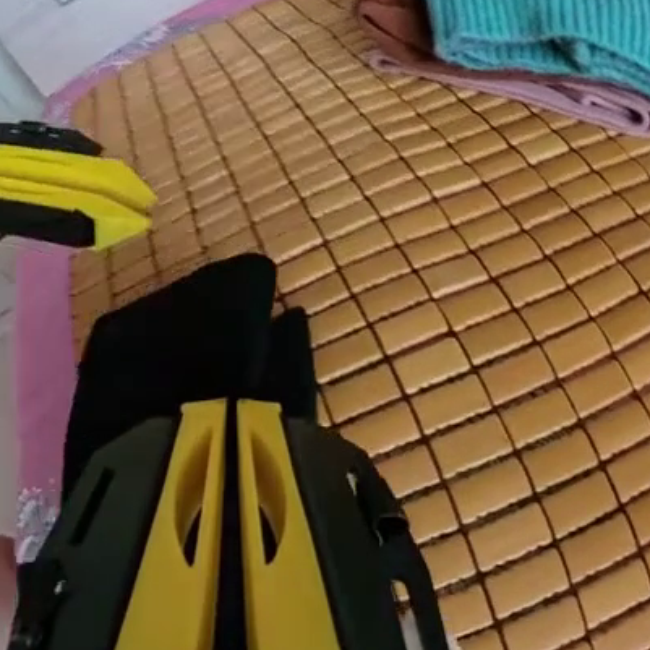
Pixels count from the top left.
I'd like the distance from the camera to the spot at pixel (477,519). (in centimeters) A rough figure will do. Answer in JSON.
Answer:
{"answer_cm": 18}
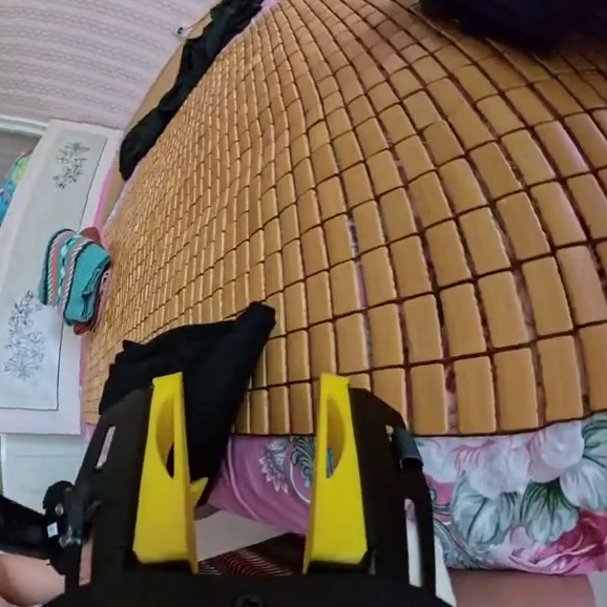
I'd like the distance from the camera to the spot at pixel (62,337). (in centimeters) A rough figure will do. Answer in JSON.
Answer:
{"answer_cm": 98}
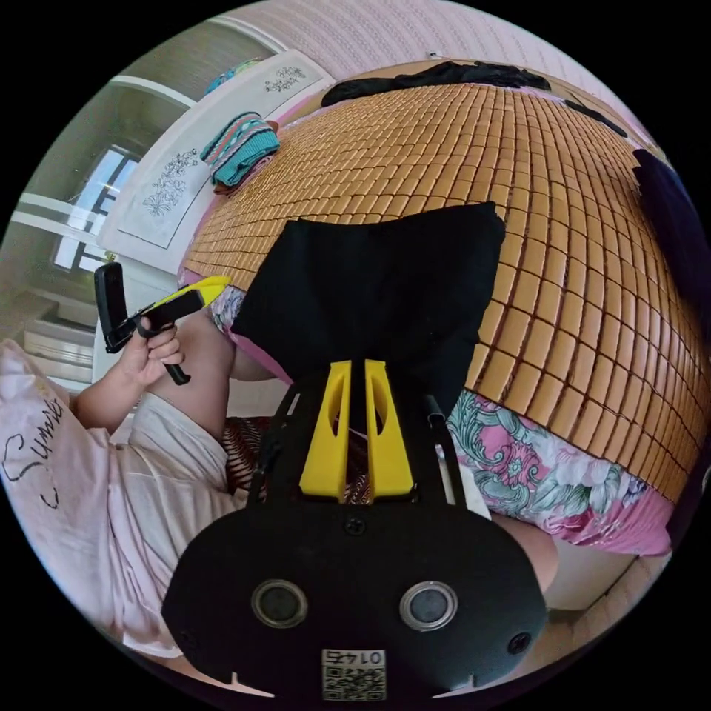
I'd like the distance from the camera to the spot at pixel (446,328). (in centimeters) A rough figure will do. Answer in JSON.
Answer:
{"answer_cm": 15}
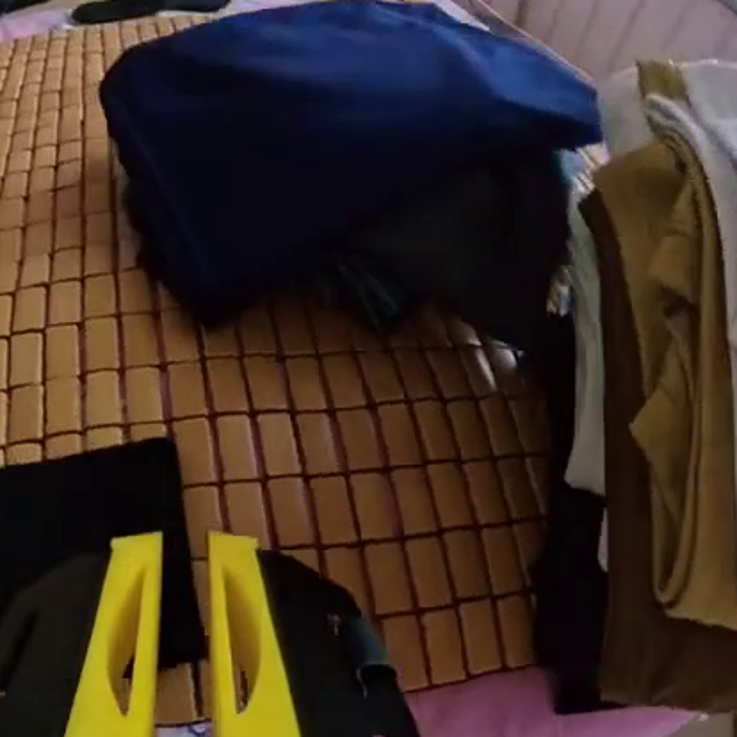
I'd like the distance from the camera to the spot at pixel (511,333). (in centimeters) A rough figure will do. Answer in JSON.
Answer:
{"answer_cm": 30}
